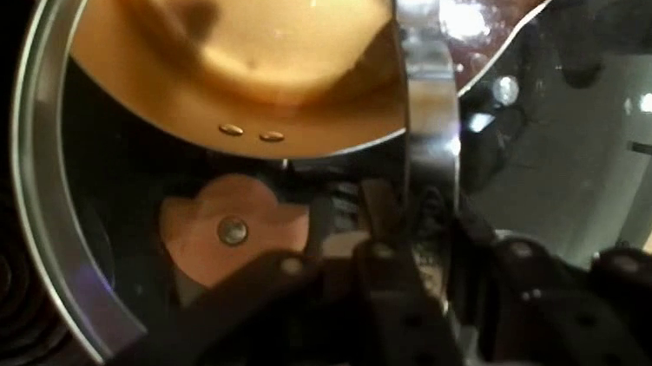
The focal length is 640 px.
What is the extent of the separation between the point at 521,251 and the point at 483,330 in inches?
0.71

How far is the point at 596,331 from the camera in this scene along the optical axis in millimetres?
98

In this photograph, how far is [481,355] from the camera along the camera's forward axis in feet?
0.436

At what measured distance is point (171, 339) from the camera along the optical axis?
0.326ft

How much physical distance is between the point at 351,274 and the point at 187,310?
0.036 meters

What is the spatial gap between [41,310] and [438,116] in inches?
15.20

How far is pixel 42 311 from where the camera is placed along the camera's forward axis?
444mm

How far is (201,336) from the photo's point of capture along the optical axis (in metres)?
0.100

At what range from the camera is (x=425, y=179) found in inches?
6.00

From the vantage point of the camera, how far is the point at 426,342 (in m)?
0.095

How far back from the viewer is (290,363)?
124 mm

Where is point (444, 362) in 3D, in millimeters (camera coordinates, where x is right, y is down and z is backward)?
(16, 25, -90)

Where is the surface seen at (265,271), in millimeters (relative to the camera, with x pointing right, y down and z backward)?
(-11, 16, -118)

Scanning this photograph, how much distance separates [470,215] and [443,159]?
14mm

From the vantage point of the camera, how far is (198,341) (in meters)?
0.099

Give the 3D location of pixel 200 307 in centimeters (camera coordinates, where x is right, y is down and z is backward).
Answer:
(-2.1, 2.1, -10.8)
